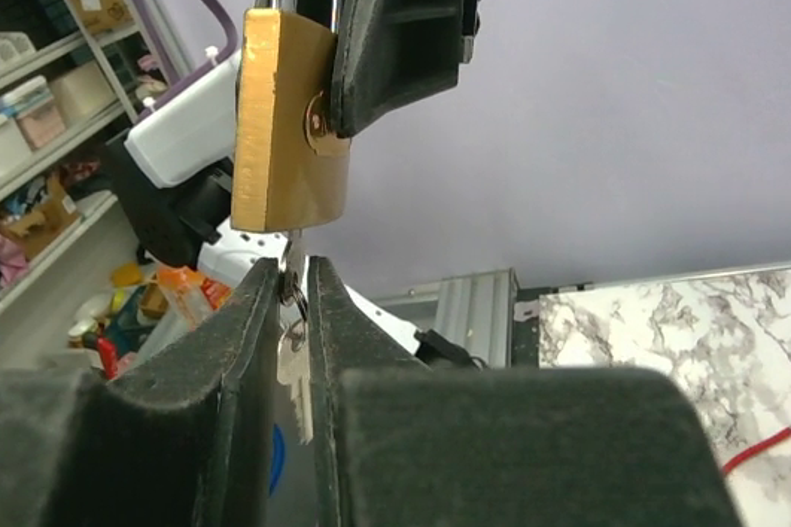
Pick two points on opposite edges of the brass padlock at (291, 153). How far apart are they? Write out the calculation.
Physical size ≈ 4.4 cm
Endpoints: (287, 229), (301, 16)
Size in pixels = √((301 − 287)² + (229 − 16)²) = 213 px
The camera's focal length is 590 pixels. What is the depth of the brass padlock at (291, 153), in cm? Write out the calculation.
Distance from the camera = focal length × physical size ÷ size in pixels = 590 × 4.4 ÷ 213 = 12.2 cm
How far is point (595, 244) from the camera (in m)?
0.70
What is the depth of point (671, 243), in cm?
67.0
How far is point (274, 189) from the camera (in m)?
0.12
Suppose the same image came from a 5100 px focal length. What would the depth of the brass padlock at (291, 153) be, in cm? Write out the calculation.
Distance from the camera = focal length × physical size ÷ size in pixels = 5100 × 4.4 ÷ 213 = 105.4 cm
